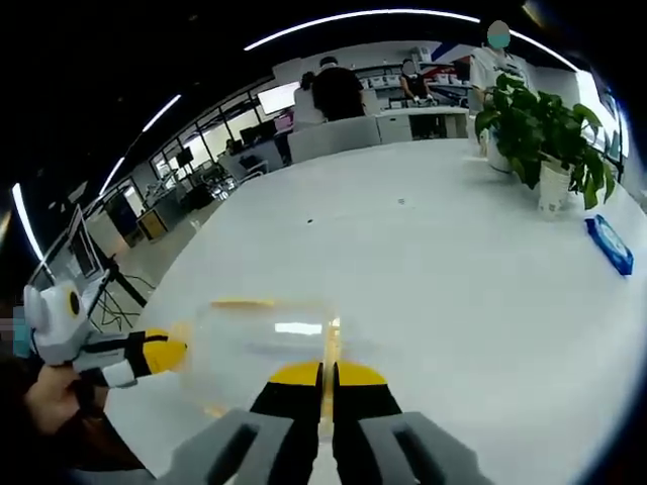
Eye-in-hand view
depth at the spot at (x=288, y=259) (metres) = 0.39
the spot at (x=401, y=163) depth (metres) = 0.61
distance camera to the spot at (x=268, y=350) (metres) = 0.20
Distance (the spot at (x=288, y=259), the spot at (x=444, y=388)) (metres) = 0.32
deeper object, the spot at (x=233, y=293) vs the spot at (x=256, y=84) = spot at (x=256, y=84)
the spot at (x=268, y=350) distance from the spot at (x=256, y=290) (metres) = 0.17
